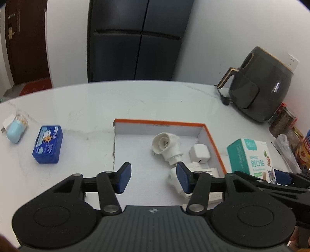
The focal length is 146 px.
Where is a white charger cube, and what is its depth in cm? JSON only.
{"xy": [199, 153], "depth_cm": 32.3}
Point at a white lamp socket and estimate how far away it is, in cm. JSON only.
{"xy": [167, 147], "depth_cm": 28.9}
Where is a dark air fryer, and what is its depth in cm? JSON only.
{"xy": [260, 85], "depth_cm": 44.0}
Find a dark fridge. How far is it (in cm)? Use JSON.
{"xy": [135, 39], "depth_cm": 104.1}
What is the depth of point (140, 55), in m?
1.18
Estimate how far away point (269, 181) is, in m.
0.14
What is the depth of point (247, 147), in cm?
15.6
